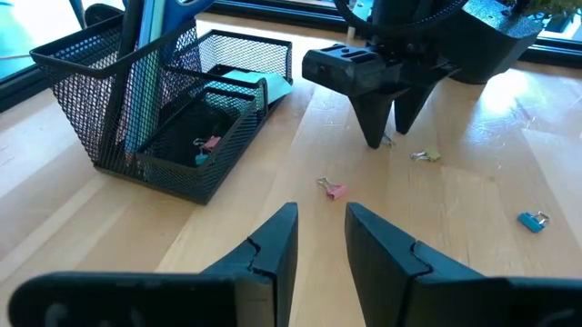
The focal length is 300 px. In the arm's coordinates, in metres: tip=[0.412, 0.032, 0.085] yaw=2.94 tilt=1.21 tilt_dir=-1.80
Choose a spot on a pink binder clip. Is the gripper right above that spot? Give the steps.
Pink binder clip: pixel (336, 190)
Where the gripper would land: (300, 319)
Offset right in the picture: about 0.031 m
Offset up in the picture: about 0.100 m
Picture right, in the arm's axes = (cos(yaw), sin(yaw)) = (cos(2.94), sin(2.94)) = (-0.980, 0.200)
Picture up, in the arm's axes = (-sin(yaw), cos(yaw)) = (-0.200, -0.980)
Move = offset right * picture right + offset up * picture up = 0.031 * (-0.980, 0.200) + 0.100 * (-0.200, -0.980) = (-0.050, -0.092) m
Goal = tip + move = (0.412, 0.032) + (-0.050, -0.092) = (0.362, -0.060) m
Length of the move = sqrt((-0.050)^2 + (-0.092)^2) = 0.105 m
Lined up (within 0.02 m)? 0.105 >= 0.02, so no
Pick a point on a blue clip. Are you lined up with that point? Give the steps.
Blue clip: pixel (528, 219)
Where the gripper would land: (300, 319)
Offset right in the picture: about 0.176 m
Offset up in the picture: about 0.073 m
Picture right, in the arm's axes = (cos(yaw), sin(yaw)) = (cos(2.94), sin(2.94)) = (-0.980, 0.200)
Picture up, in the arm's axes = (-sin(yaw), cos(yaw)) = (-0.200, -0.980)
Move = offset right * picture right + offset up * picture up = 0.176 * (-0.980, 0.200) + 0.073 * (-0.200, -0.980) = (-0.187, -0.036) m
Goal = tip + move = (0.412, 0.032) + (-0.187, -0.036) = (0.225, -0.004) m
Length of the move = sqrt((-0.187)^2 + (-0.036)^2) = 0.190 m
Lined up (within 0.02 m)? 0.190 >= 0.02, so no
